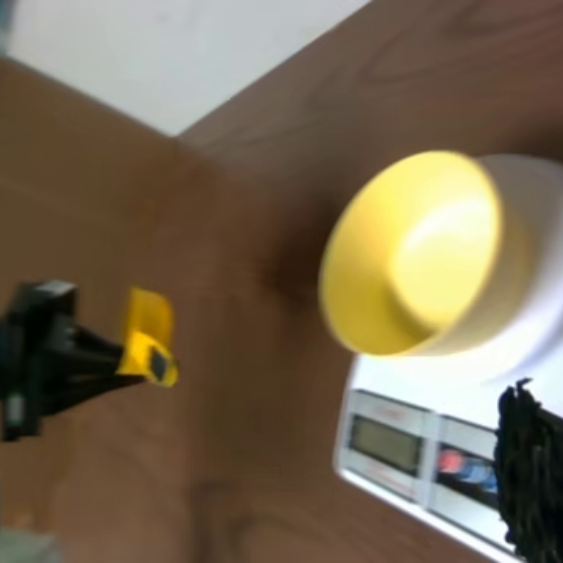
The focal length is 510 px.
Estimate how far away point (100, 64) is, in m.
0.87
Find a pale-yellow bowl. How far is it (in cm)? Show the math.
Location: (426, 260)
Endpoints: (326, 253), (526, 253)
Size in pixels = 526 − 326 = 200 px
Physical size ≈ 11.6 cm
Distance from the camera = focal length × physical size ÷ size in pixels = 510 × 11.6 ÷ 200 = 29.6 cm
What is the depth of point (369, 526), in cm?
33.5
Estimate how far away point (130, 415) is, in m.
0.77
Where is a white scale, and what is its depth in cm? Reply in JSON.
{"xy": [419, 408], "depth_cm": 30.8}
